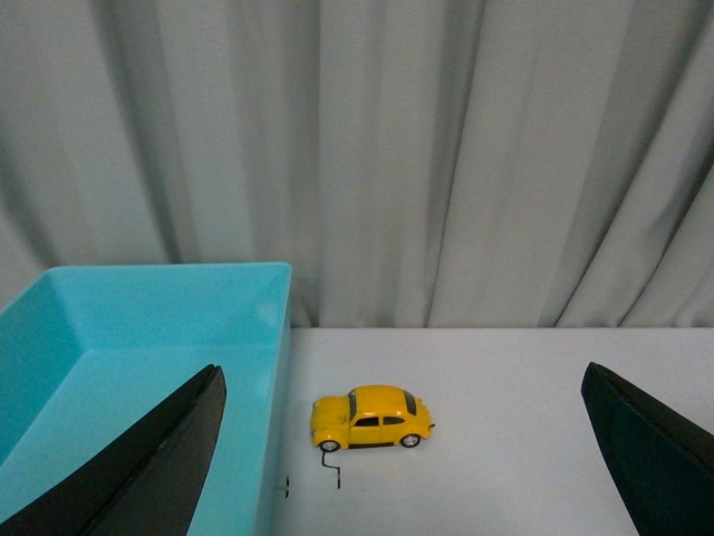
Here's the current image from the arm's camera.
From the end effector fingertips to the yellow beetle toy at pixel (373, 418) it is 0.288 meters.
